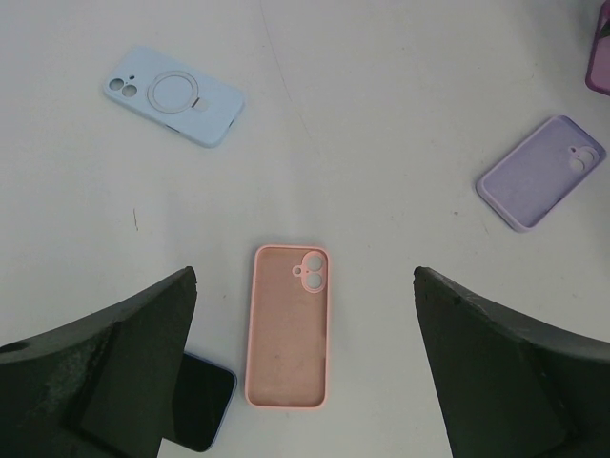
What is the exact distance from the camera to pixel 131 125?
409 mm

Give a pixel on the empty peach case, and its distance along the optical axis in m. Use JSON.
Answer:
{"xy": [286, 343], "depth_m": 0.353}

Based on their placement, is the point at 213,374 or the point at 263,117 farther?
the point at 263,117

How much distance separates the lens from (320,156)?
16.12 inches

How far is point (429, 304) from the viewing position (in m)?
0.130

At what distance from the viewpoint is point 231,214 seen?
386mm

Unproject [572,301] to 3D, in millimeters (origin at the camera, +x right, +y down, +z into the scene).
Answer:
(271, 71, 378)

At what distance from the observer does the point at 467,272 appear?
0.381 m

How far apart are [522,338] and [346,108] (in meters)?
0.386

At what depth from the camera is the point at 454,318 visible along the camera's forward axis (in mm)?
108

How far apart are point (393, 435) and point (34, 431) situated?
1.100ft

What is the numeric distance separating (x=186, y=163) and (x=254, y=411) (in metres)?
0.258

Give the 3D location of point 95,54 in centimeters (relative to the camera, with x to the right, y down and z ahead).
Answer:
(-24.9, -20.8, 43.2)

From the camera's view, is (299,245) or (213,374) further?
(299,245)

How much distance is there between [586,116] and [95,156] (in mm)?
564

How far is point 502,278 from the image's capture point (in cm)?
38.1

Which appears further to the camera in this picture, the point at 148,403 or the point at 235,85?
the point at 235,85

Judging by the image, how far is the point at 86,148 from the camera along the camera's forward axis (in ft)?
1.310
